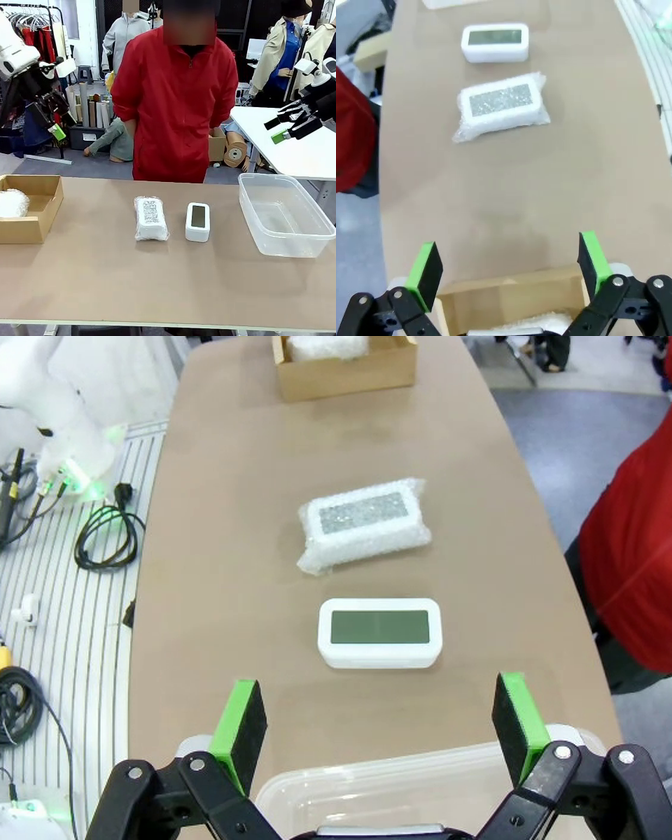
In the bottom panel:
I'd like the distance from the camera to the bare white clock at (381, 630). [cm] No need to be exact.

47 cm

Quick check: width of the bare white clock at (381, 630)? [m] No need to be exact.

0.08 m

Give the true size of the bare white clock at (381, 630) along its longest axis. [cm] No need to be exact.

14 cm

